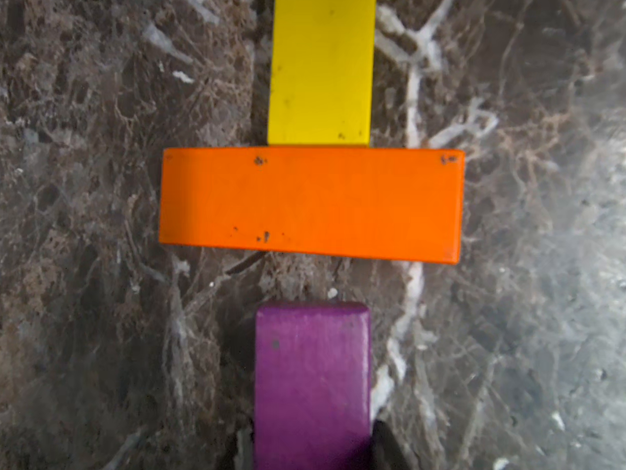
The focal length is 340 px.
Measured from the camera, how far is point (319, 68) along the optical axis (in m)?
0.100

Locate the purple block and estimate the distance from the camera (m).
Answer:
(312,370), 0.086 m

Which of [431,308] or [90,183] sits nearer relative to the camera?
[431,308]

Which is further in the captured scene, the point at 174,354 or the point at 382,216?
the point at 174,354

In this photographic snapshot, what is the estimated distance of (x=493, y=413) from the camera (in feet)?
0.331

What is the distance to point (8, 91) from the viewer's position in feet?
0.450

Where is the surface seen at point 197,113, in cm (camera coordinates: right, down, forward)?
(-4.1, -4.0, 12.2)

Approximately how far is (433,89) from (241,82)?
0.064 meters

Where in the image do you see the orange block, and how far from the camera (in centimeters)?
(309, 205), 9.8 centimeters

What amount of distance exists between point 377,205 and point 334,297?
0.032m

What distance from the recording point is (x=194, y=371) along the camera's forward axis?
0.385 ft

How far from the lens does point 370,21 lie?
0.323ft

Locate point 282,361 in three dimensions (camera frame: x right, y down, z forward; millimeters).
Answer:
(-8, 30, 86)

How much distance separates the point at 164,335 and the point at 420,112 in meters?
0.110

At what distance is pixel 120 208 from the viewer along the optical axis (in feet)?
0.412

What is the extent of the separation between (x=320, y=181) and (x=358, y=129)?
17 mm

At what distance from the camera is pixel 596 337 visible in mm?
98

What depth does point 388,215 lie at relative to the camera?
9.5 centimetres

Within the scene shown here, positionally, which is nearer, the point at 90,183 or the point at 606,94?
the point at 606,94
